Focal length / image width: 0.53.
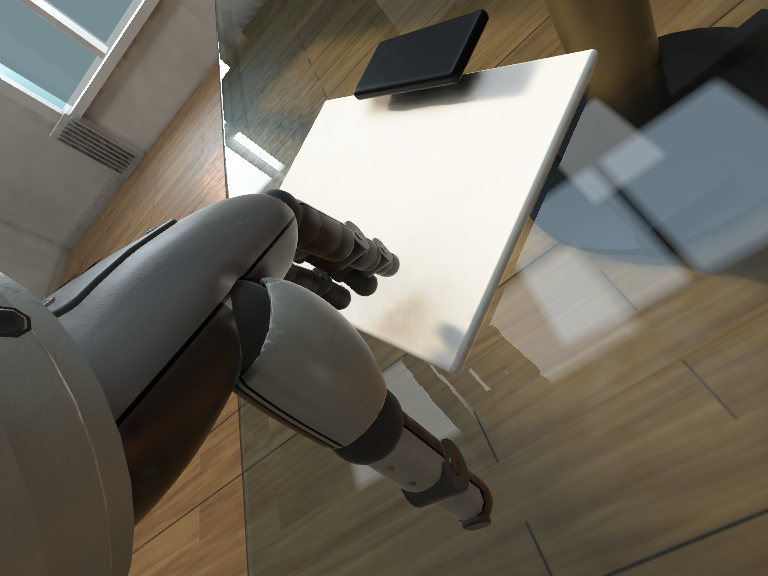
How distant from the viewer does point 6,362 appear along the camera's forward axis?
0.038 m

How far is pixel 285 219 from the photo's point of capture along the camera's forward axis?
10.2cm

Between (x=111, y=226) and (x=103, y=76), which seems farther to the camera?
(x=111, y=226)

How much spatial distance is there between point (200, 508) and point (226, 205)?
5.596 feet

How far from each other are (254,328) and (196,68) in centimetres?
489.2

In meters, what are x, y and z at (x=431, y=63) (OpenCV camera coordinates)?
(0.027, -0.128, 0.236)

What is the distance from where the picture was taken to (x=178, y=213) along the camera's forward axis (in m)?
2.946

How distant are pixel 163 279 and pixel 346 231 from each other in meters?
0.082

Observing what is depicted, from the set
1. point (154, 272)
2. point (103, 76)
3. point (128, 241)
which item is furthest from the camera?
point (103, 76)

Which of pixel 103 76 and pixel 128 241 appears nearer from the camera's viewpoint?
pixel 128 241

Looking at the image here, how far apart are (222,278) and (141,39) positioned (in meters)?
4.867

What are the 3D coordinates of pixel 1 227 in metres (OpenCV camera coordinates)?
(-4.204, -0.665, 4.556)

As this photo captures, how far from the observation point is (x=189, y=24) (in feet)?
12.488

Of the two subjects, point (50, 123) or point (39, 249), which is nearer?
point (50, 123)

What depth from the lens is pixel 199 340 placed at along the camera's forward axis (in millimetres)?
63

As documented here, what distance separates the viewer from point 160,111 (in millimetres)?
4248

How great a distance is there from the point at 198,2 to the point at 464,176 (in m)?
4.631

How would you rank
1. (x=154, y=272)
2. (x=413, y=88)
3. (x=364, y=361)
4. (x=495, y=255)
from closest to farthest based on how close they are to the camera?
(x=154, y=272) < (x=364, y=361) < (x=495, y=255) < (x=413, y=88)

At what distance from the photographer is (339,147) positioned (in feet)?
0.974

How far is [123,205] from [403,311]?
15.887 feet

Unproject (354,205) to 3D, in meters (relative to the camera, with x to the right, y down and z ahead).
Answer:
(-0.018, -0.051, 0.256)

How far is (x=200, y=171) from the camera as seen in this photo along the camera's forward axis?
118.32 inches

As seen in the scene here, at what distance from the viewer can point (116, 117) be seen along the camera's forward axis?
4174mm
